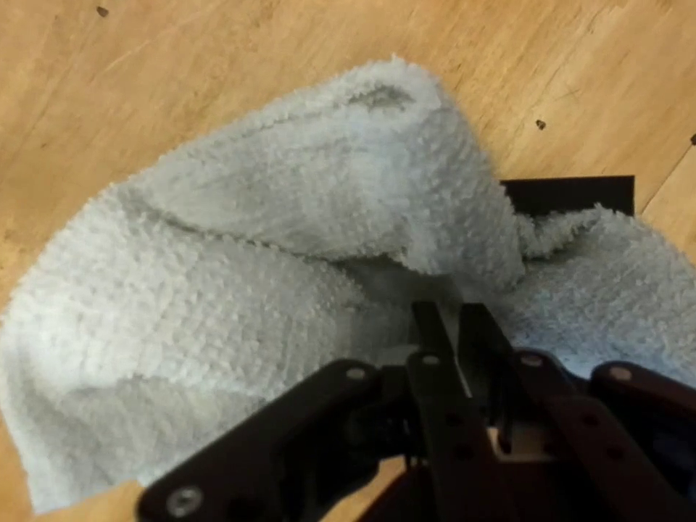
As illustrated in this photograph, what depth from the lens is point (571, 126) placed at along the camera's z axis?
296 millimetres

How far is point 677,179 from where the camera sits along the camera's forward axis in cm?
30.1

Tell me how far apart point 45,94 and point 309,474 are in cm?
27.7

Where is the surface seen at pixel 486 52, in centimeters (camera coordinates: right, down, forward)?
(7.6, -11.4, 29.1)

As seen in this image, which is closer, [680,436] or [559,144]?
[680,436]

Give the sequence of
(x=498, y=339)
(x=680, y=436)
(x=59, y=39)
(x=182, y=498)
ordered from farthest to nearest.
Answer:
(x=59, y=39) > (x=498, y=339) > (x=680, y=436) > (x=182, y=498)

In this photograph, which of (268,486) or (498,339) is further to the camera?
(498,339)

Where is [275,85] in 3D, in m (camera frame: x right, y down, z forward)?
(-0.040, -0.096, 0.291)

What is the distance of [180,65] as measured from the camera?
29.0 centimetres

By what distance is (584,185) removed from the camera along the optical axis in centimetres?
30.1

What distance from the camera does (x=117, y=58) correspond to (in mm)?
289

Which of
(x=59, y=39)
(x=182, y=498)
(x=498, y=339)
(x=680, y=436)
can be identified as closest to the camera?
(x=182, y=498)

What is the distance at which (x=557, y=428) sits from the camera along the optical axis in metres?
0.095

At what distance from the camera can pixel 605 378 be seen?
4.64 inches

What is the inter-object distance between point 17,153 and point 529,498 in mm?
313

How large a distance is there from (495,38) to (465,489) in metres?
0.270

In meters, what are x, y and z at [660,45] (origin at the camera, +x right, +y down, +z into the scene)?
(0.172, -0.119, 0.291)

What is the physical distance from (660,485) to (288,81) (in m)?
0.263

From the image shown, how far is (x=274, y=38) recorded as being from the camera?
0.288m

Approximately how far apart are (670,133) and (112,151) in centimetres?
31.2

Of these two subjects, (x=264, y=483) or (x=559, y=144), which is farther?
(x=559, y=144)

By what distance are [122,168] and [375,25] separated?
0.522 ft

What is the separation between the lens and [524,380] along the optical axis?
118mm
